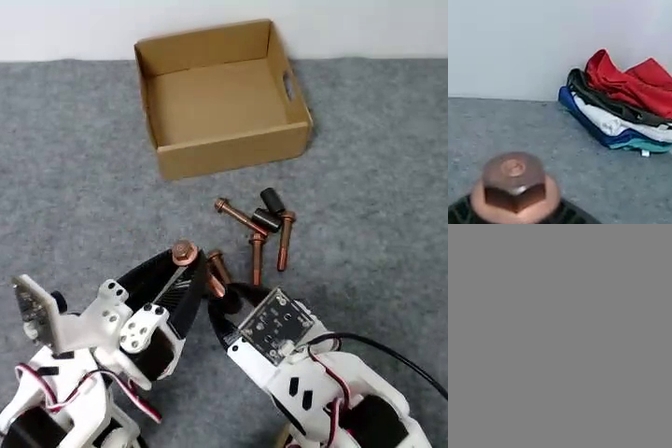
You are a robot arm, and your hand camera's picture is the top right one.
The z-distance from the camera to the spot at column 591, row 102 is 726 millimeters.
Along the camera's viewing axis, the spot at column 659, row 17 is 821 millimeters out.
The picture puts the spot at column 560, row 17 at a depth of 693 millimeters.
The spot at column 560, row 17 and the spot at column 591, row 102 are 138 millimeters apart.
